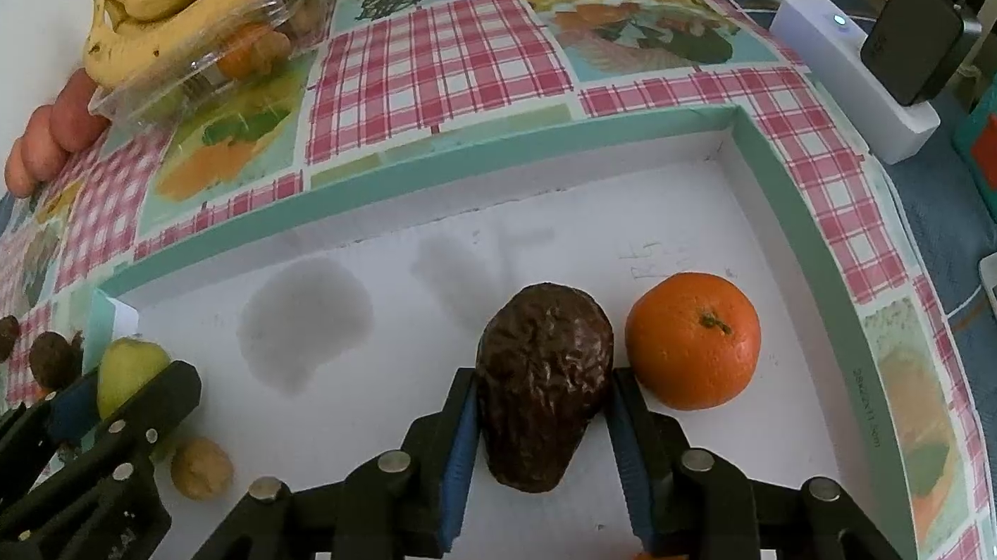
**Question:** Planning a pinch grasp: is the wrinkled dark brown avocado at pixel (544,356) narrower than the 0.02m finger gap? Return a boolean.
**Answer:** false

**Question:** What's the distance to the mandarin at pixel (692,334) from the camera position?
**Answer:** about 0.103m

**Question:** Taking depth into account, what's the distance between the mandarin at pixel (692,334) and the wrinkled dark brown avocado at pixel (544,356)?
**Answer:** about 0.038m

